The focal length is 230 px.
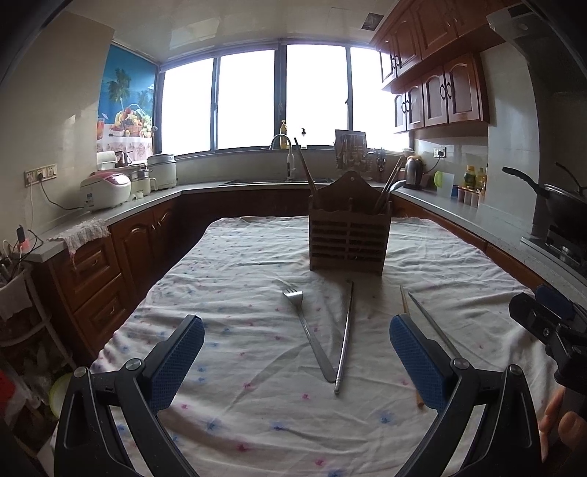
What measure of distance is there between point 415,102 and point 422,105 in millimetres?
138

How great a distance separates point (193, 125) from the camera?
1.78 m

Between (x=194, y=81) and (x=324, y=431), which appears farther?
(x=194, y=81)

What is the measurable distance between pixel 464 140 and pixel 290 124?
1.42m

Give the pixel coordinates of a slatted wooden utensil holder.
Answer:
(349, 239)

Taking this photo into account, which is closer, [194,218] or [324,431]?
[324,431]

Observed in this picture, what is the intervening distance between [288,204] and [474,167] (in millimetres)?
1320

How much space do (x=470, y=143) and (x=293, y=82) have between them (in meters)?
1.52

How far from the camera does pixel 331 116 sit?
5.498 feet

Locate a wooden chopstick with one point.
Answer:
[405,308]

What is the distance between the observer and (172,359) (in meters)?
0.07

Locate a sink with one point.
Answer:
[276,181]

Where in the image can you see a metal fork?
[308,332]

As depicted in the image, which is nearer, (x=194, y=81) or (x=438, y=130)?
(x=438, y=130)

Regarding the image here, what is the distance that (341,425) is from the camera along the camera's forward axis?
0.398 feet

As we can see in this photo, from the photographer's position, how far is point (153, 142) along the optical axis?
1674 mm

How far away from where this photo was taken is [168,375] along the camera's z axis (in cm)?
6.3

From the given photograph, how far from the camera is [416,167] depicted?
1447 millimetres

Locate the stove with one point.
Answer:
[564, 246]

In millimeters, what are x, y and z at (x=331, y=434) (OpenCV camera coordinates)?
(24, 122, 115)

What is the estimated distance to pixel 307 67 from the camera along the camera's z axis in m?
1.50

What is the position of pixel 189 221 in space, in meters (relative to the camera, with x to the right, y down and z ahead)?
(-0.759, -0.220, 1.498)

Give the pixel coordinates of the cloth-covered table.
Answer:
[239,279]
